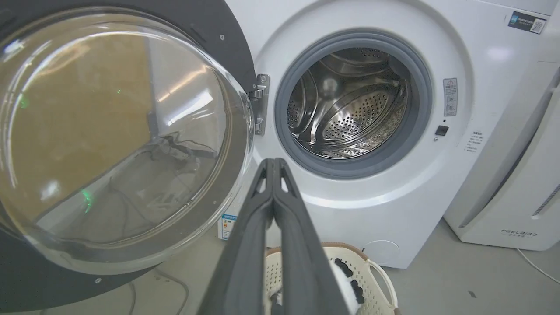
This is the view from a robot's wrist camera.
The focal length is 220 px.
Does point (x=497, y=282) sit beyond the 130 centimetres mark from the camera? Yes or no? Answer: no
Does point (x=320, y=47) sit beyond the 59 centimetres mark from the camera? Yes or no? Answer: no
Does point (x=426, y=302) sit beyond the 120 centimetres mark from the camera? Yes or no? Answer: no
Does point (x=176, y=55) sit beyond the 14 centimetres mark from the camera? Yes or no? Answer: yes
